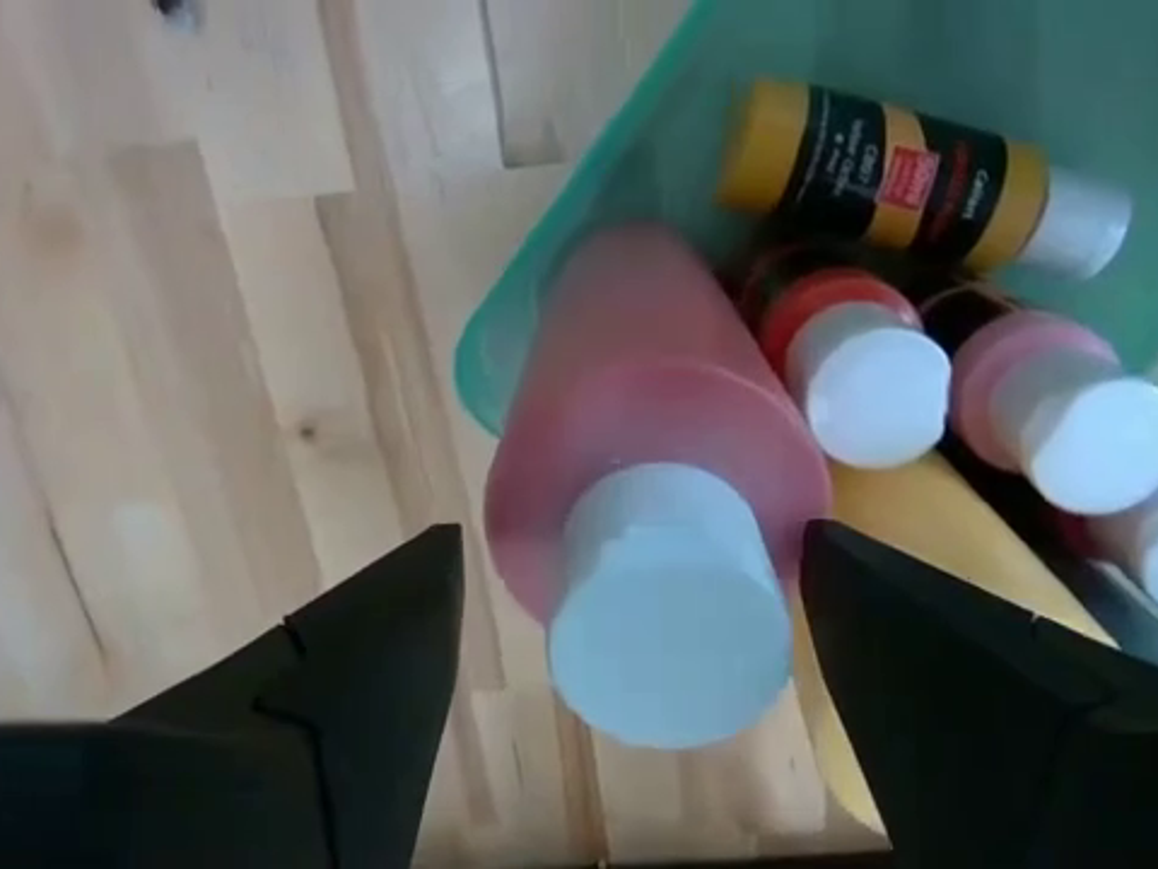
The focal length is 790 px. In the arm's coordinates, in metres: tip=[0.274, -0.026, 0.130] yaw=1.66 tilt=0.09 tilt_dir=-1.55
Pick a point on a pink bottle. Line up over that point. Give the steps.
Pink bottle: at (642, 517)
Going straight down, the gripper lands at: (653, 563)
Error right in the picture ≈ -0.002 m
Error up in the picture ≈ 0.016 m
Picture right, in the arm's axes = (cos(yaw), sin(yaw)) = (cos(1.66), sin(1.66)) = (-0.089, 0.996)
Picture up, in the arm's axes = (-sin(yaw), cos(yaw)) = (-0.996, -0.089)
Move = error right · picture right + error up · picture up = -0.002 · (-0.089, 0.996) + 0.016 · (-0.996, -0.089) = (-0.016, -0.003) m
New position = tip + move = (0.274, -0.026) + (-0.016, -0.003) = (0.258, -0.029) m
Distance to move = √((-0.016)² + (-0.003)²) = 0.016 m
Lined up to begin with (within 0.02 m)? 0.016 < 0.02, so yes
